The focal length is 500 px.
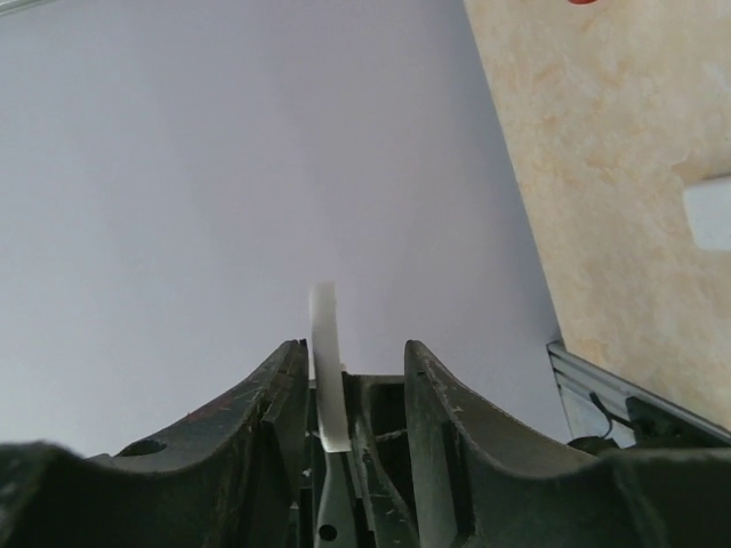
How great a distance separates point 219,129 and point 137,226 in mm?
184

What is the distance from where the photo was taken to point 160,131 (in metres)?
0.71

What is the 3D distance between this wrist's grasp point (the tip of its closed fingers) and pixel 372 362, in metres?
0.64

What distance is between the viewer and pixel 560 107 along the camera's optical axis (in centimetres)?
53.5

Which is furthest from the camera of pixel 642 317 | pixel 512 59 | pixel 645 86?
pixel 512 59

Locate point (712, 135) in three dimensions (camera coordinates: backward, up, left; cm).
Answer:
(-35.7, 10.2, -25.4)

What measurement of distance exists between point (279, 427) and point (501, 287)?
73.6 centimetres

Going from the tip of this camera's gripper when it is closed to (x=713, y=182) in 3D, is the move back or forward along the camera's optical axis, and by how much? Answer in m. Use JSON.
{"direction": "forward", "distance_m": 0.203}

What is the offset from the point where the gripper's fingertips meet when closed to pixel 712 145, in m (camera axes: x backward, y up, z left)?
(-0.212, 0.116, -0.260)

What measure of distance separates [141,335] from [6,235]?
23.2 cm

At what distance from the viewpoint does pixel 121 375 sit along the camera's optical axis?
2.406 feet

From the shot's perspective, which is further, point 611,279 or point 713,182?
point 611,279

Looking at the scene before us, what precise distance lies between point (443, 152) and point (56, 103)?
55.8 cm

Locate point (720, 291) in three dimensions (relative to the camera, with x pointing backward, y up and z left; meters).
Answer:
(-0.400, -0.015, -0.291)

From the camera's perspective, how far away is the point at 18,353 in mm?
714

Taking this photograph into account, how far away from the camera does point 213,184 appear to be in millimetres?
721

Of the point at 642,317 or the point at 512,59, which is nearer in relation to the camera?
the point at 642,317

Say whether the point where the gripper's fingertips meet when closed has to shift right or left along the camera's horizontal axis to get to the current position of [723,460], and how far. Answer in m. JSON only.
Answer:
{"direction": "right", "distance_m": 0.028}

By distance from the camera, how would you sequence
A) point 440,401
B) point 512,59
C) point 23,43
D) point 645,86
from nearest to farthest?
point 440,401 < point 645,86 < point 512,59 < point 23,43

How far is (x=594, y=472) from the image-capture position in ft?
0.11

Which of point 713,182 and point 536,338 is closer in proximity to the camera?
point 713,182

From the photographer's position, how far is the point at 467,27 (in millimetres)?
738

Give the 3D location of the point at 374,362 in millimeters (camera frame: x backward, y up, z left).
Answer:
(-773, -139, -14)

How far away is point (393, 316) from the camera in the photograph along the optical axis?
0.77m

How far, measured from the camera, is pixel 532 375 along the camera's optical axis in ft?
2.64

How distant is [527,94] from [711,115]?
0.27 m

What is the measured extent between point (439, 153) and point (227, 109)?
1.043 ft
